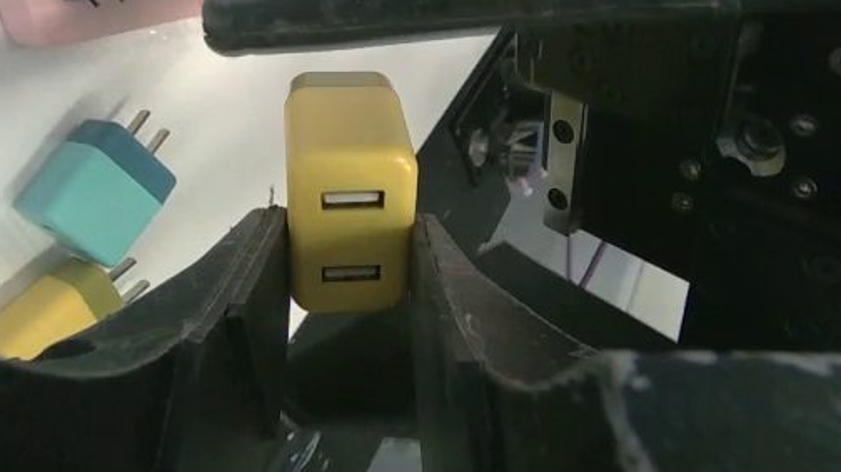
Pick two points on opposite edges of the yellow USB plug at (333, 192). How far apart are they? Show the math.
True size ≈ 2.5 cm
Edge pixels: (288, 194), (416, 190)
Size in the image = √((416 - 288)² + (194 - 190)²) = 128 px
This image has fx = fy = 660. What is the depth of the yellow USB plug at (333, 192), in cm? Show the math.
Depth = focal length · true size / size in the image = 660 · 2.5 / 128 = 12.9 cm
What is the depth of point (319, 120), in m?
0.135
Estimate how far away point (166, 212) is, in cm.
30.0
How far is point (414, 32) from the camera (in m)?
0.097
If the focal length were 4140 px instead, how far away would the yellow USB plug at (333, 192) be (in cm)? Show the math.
Depth = focal length · true size / size in the image = 4140 · 2.5 / 128 = 80.9 cm
